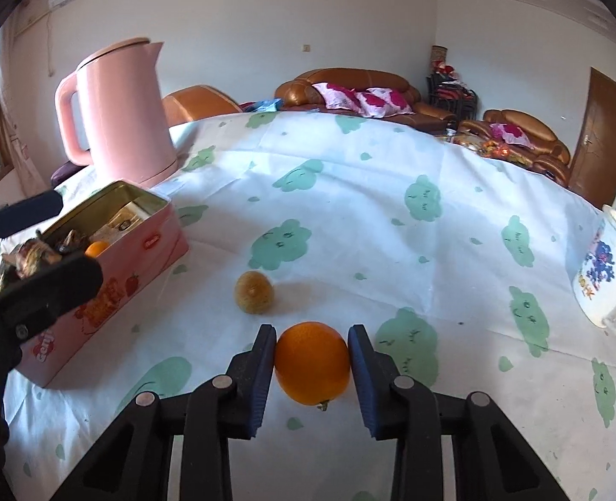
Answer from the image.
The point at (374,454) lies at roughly 3.8in from the camera.
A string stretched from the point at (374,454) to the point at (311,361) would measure 2.5in.
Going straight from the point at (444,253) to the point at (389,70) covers 148.8in.
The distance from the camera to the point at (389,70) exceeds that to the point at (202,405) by 109.9in.
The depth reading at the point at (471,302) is 6.5in.
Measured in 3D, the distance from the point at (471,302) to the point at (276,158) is 11.0in.
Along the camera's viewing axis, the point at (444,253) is 8.0in out.
